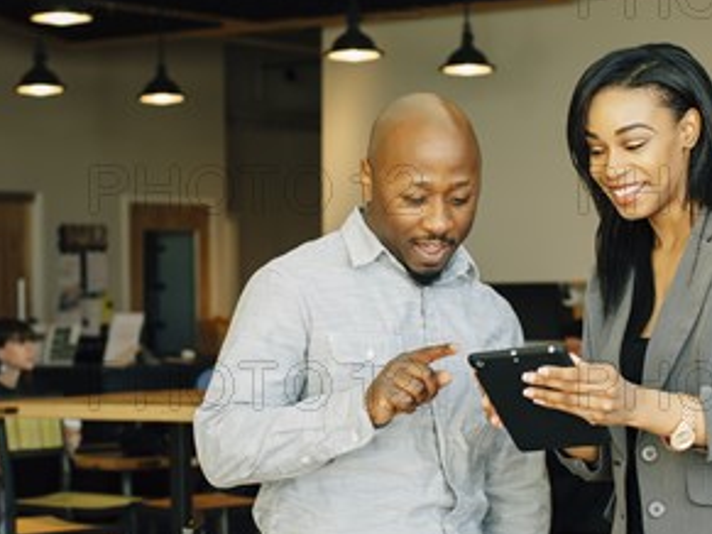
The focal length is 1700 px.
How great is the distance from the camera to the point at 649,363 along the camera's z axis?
2363 millimetres

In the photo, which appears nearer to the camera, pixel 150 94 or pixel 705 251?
pixel 705 251

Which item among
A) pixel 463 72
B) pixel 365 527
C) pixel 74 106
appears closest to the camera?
pixel 365 527

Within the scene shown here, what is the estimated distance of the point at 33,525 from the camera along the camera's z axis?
538 cm

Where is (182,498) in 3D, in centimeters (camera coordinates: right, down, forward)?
(-55, 74, 541)

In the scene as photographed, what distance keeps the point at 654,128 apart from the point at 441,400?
0.47m

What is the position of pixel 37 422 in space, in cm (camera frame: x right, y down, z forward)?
(-134, 65, 716)

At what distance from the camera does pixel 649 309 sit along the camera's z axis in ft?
8.02

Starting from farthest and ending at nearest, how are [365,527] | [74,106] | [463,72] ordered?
[74,106], [463,72], [365,527]

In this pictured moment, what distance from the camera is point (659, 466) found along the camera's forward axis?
234 cm

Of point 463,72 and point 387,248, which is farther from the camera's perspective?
point 463,72

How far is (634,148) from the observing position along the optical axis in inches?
91.0

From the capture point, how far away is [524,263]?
10.9 metres

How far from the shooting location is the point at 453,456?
234 cm

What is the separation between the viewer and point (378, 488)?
2284 mm

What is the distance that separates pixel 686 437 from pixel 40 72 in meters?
9.01

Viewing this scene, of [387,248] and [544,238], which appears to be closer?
[387,248]

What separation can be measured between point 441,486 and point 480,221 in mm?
8893

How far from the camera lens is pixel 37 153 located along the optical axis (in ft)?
43.4

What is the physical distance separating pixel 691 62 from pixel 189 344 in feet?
41.9

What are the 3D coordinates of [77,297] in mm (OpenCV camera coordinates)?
(-2214, 243, 13490)

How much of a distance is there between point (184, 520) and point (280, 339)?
3.27 m

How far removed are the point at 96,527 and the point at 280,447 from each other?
3.60 meters
